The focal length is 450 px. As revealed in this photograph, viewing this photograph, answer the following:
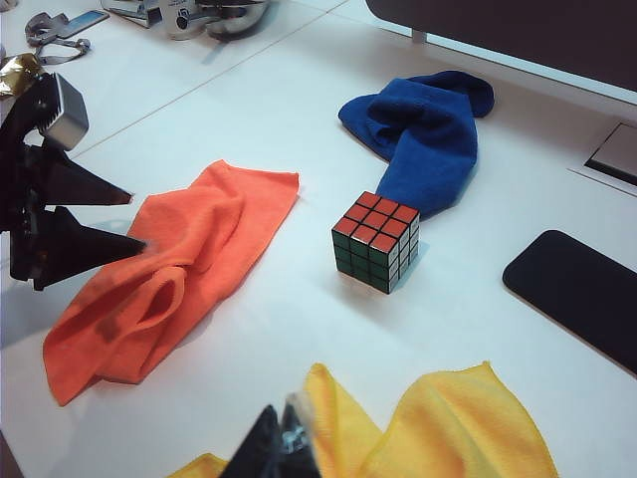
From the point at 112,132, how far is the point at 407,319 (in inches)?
19.58

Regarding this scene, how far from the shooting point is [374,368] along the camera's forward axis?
367mm

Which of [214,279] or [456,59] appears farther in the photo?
[456,59]

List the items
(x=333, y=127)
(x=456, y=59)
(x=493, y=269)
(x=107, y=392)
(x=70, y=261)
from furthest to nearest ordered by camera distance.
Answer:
(x=456, y=59), (x=333, y=127), (x=493, y=269), (x=107, y=392), (x=70, y=261)

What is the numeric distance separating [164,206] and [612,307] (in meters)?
0.430

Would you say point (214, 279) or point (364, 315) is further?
point (214, 279)

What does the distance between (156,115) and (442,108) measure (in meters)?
0.408

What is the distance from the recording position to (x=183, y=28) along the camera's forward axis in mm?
804

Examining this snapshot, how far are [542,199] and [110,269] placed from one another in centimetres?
43.1

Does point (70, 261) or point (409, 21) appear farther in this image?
point (409, 21)

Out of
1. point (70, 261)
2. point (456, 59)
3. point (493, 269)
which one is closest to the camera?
point (70, 261)

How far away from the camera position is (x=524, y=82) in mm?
605

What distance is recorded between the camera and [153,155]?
0.594 m

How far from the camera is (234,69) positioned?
721 millimetres

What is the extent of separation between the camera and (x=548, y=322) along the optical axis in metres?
0.376

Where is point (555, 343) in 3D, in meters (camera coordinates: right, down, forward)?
(0.185, 0.084, 0.364)

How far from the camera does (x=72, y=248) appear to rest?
346 millimetres

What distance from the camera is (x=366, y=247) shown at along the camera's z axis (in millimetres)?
381

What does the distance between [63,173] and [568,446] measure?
447 millimetres

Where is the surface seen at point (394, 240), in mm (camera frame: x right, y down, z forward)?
(59, 2, 378)

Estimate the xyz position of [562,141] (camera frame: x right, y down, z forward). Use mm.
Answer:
(272, -109, 519)

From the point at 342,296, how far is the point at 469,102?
1.048ft

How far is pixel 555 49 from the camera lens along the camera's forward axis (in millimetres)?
559
